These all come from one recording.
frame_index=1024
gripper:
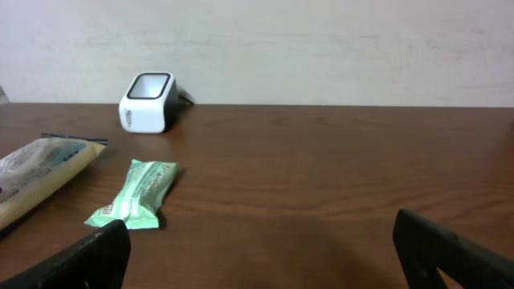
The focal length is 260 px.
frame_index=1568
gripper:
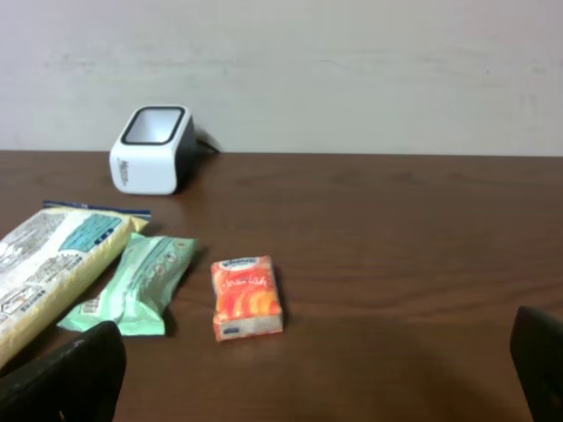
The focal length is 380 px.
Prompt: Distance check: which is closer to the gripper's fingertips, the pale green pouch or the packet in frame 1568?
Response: The packet

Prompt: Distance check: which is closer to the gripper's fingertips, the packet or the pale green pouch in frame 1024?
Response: The pale green pouch

